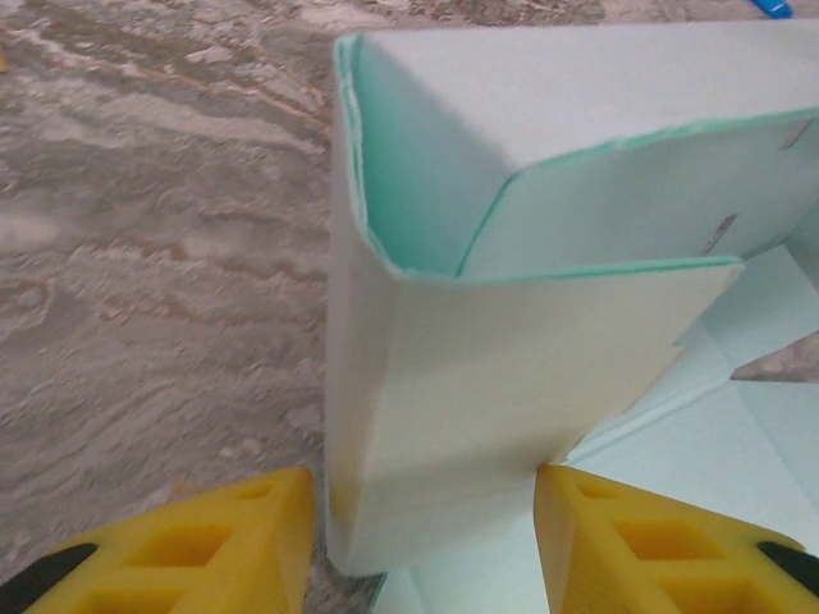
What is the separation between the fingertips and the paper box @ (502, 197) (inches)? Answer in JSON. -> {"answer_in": 2.5}
